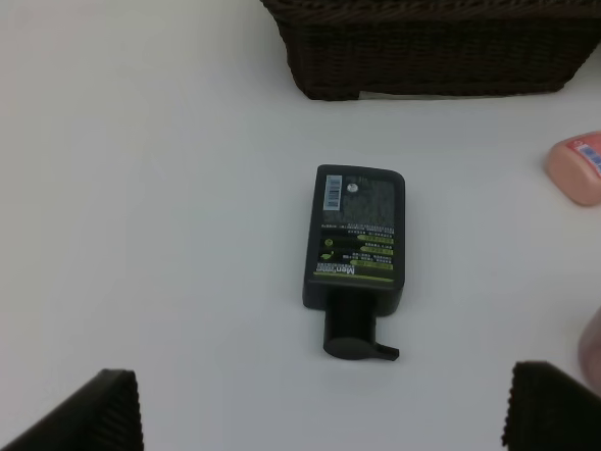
### Which one is closer to the lens, the spot at (347, 318) or the spot at (533, 3), in this image? Answer in a sentence.
The nearer one is the spot at (347, 318).

### Distance of the spot at (512, 357) from the lens? Answer in a sentence.
It's 0.395 m away.

### the depth at the spot at (253, 203)? Tell me briefly.
Depth: 0.462 m.

### Along the viewing direction, how far away is the spot at (143, 79)? Answer in a sentence.
I'd say 0.538 m.

### How far is the spot at (208, 323) from where the picture was taken? Tell me briefly.
Roughly 0.404 m.

### Check whether the distance from the camera to the spot at (443, 335) is below 0.8 m. Answer yes or no.
yes

